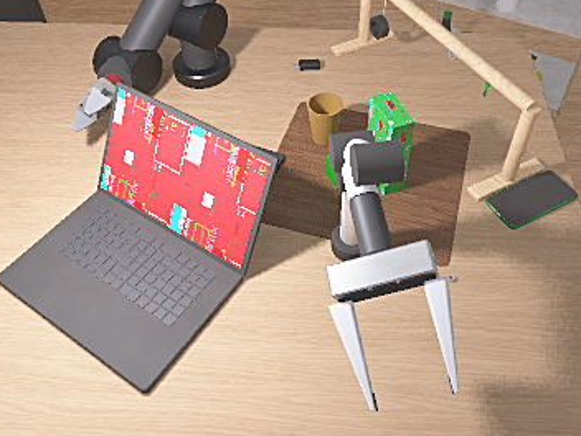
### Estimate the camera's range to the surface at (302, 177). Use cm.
110.3 centimeters

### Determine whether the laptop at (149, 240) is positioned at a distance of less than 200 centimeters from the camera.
yes

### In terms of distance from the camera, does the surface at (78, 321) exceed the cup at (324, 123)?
no

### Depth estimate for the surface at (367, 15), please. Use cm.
128.7 centimeters

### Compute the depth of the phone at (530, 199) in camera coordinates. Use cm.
104.6 centimeters

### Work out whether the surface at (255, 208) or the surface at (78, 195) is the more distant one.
the surface at (78, 195)

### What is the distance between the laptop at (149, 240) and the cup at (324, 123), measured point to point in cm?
38.4 centimeters

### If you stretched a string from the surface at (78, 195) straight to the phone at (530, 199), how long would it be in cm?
82.5 centimeters

